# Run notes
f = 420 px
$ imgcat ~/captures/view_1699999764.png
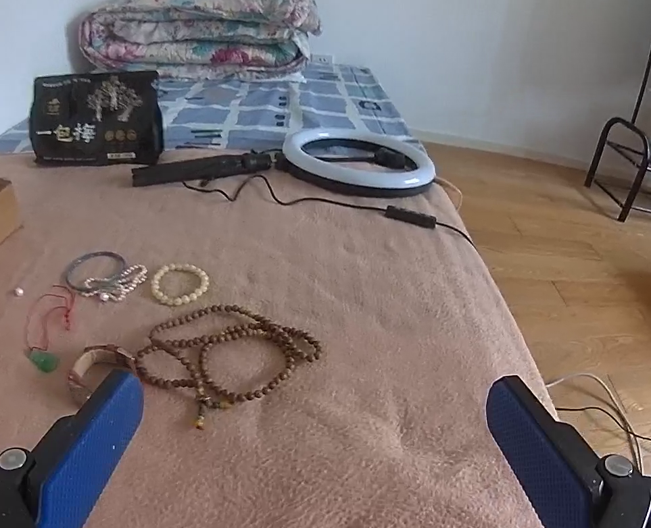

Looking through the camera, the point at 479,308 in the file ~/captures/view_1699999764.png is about 0.423 metres away.
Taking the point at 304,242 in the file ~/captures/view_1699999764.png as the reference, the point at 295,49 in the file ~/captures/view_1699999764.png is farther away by 0.632 metres.
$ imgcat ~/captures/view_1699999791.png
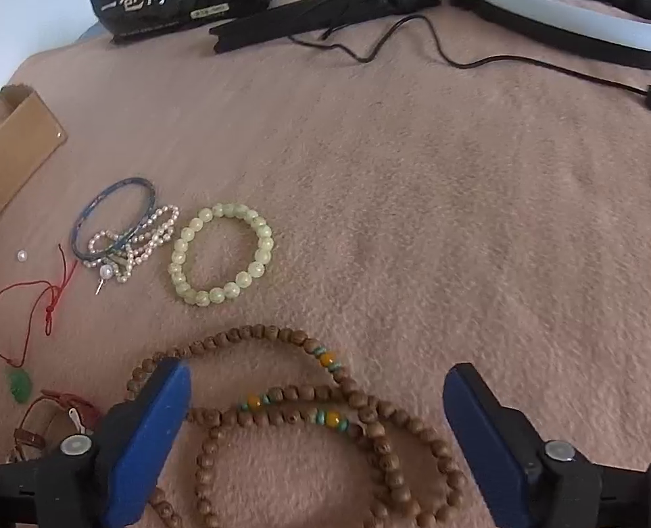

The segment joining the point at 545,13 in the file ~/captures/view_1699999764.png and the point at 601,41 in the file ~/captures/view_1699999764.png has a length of 0.345 metres.
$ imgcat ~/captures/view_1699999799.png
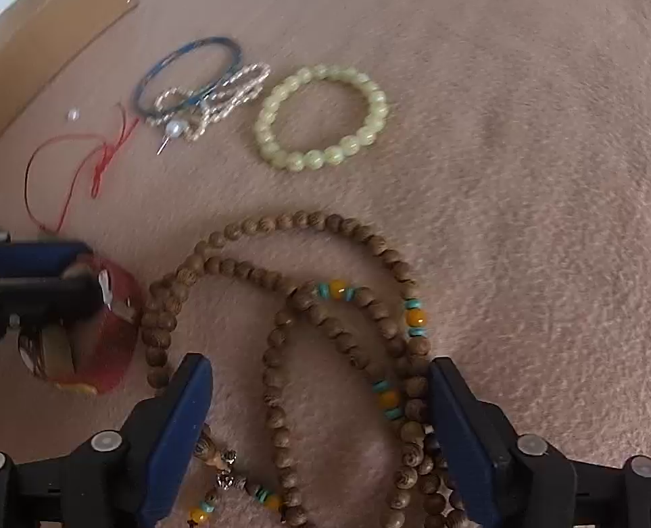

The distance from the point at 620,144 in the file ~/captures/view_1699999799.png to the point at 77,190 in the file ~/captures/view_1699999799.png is 0.267 metres.
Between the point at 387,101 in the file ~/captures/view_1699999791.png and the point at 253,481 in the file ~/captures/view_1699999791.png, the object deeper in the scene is the point at 387,101 in the file ~/captures/view_1699999791.png.
